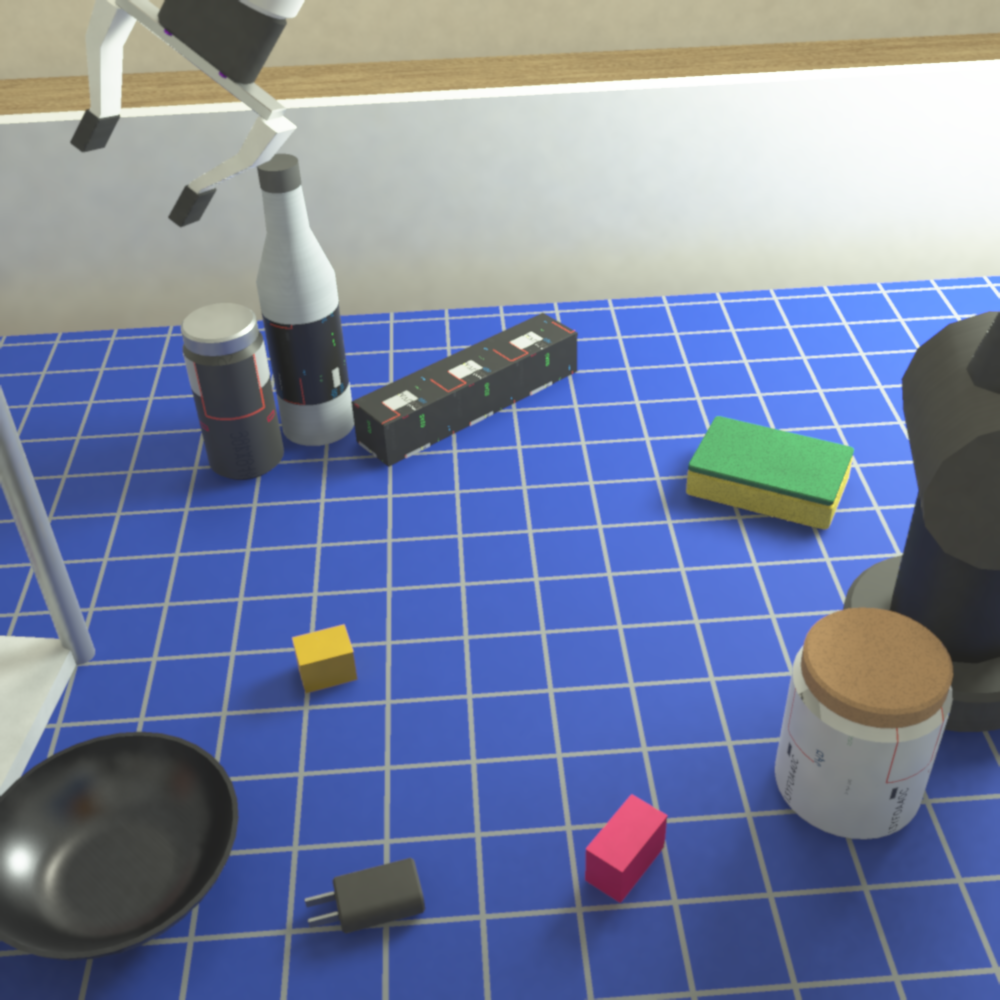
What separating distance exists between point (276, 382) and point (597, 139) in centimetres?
39.5

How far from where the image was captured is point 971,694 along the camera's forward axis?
708 millimetres

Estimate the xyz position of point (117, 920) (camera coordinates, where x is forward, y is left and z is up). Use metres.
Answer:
(0.644, 0.206, -0.227)

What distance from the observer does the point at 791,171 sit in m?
1.14

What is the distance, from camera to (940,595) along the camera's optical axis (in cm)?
70.3

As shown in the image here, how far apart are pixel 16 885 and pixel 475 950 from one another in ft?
0.83

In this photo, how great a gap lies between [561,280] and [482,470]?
33.4cm

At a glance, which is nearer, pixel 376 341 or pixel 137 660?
pixel 137 660

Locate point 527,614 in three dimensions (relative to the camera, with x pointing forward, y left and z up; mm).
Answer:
(819, -19, -79)

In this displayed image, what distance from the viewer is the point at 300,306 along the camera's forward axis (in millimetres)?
895

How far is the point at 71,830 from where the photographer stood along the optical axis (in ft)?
2.25

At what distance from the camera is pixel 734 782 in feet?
2.32

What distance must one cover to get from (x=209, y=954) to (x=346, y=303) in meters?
0.72

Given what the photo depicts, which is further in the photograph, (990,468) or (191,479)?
(191,479)

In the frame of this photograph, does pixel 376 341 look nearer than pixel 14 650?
No

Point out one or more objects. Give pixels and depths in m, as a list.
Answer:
- charger (372,896): 0.636 m
- box (464,388): 0.964 m

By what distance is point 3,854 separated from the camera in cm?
65.7

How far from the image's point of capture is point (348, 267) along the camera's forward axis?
117.8 centimetres
